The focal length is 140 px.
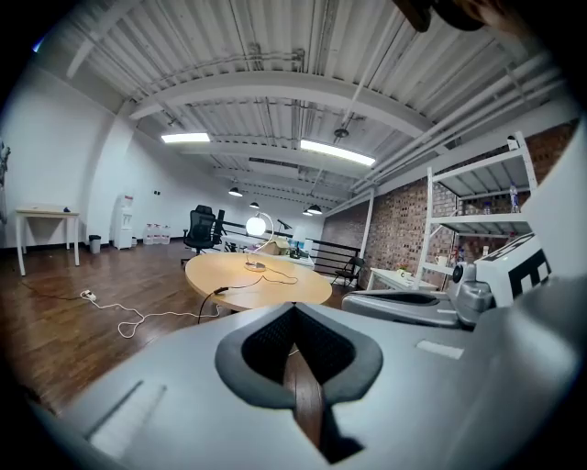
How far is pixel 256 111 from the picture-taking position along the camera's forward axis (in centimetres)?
191.1

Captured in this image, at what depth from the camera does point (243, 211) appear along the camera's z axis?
5.580 meters

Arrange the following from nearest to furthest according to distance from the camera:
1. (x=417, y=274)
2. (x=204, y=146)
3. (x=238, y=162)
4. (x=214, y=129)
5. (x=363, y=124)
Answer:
(x=417, y=274) < (x=363, y=124) < (x=214, y=129) < (x=204, y=146) < (x=238, y=162)

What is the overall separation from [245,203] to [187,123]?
3610mm

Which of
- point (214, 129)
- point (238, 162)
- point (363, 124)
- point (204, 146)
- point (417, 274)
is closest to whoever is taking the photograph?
point (417, 274)

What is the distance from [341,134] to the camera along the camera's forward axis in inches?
60.36

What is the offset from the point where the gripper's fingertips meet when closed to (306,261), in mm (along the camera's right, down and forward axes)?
(143, 259, 1479)

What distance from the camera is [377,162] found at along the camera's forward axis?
2624mm

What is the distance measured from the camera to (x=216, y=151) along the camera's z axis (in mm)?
3026

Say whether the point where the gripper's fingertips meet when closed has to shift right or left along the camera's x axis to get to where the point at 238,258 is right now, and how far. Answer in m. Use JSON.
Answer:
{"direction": "left", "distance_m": 0.482}

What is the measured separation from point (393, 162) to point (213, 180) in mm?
5994

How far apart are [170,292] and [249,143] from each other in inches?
135.66

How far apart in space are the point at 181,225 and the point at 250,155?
10.725 feet

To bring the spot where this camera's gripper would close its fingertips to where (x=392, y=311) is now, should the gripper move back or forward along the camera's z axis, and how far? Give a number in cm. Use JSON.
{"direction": "back", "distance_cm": 2.2}

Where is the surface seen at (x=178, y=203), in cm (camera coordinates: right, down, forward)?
(-363.4, -98.0, 357.4)

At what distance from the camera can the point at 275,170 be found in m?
3.684

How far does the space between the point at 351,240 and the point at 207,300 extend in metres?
3.891

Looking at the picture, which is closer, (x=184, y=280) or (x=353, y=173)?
(x=184, y=280)

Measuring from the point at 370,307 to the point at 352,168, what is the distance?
359.5cm

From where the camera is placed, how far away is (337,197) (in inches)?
186.17

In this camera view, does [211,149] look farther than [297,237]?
Yes

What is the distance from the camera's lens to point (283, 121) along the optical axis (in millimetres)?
2117

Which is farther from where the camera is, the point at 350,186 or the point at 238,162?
the point at 238,162

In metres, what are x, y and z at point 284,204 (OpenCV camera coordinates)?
(-0.358, -1.199, 5.417)

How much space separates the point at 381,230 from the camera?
2.751 metres

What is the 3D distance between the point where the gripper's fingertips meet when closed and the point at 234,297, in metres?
0.529

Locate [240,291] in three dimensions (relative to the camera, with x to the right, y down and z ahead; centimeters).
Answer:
(-24.4, 26.4, 59.0)
